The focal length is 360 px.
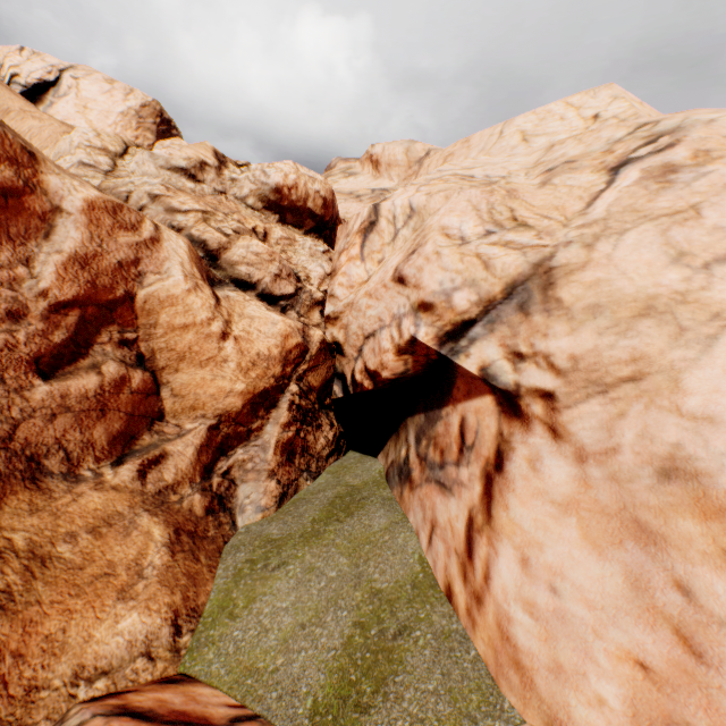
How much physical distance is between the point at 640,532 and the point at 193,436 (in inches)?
333

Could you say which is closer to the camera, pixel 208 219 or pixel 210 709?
pixel 210 709

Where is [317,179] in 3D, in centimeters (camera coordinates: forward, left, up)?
(1287, 163, 649)

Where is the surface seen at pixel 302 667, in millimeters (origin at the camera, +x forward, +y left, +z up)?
(6113, 1022, -5129)

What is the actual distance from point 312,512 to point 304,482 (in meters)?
1.62

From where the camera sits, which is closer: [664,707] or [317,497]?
[664,707]

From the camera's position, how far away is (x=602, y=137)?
8.98 m

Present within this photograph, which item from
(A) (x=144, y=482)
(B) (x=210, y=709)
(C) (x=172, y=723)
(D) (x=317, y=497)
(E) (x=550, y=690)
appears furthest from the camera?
(D) (x=317, y=497)

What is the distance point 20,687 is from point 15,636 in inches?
24.3

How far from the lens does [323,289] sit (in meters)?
11.9

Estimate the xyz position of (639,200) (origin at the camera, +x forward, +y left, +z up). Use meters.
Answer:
(6.40, -4.87, 2.87)

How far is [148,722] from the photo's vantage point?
189 inches

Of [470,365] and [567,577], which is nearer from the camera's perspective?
[567,577]

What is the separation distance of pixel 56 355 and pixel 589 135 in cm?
1330

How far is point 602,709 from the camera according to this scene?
13.3 feet

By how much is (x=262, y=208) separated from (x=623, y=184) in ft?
32.1

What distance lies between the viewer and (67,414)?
6461 mm

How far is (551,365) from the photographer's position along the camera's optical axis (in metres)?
5.61

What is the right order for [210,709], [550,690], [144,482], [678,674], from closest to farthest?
1. [678,674]
2. [550,690]
3. [210,709]
4. [144,482]

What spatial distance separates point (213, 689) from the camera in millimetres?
6055

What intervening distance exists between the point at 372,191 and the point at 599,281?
20787 mm

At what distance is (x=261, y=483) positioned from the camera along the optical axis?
1000 cm

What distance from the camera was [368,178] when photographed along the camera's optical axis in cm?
3077
